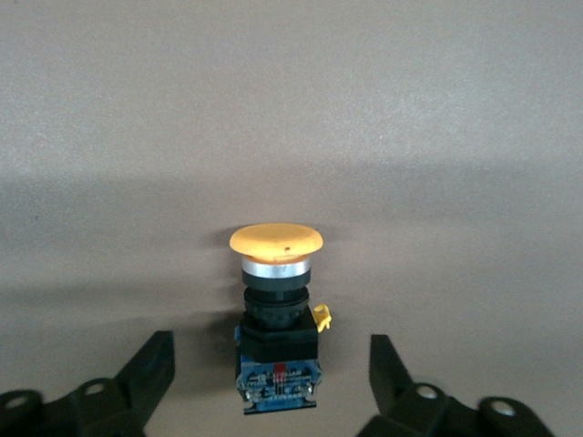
Query: What is the distance that the fingertips are from the button near 277,309? No need to be exact. Spell it out.
Result: Three centimetres
